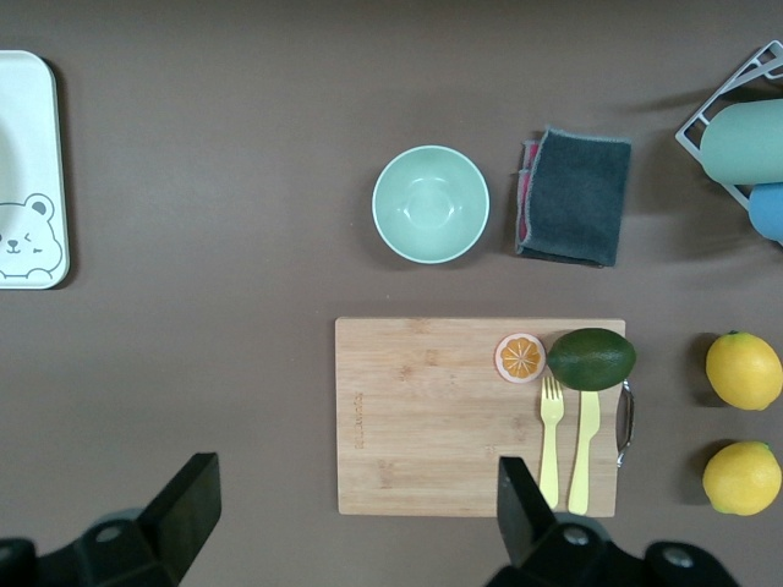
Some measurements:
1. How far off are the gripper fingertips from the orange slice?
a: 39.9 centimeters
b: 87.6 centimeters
a
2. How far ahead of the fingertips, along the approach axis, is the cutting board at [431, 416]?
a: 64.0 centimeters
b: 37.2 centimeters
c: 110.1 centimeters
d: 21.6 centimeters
b
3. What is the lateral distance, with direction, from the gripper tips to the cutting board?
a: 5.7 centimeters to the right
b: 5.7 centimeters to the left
a
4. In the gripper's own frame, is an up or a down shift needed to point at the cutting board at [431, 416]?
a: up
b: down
b
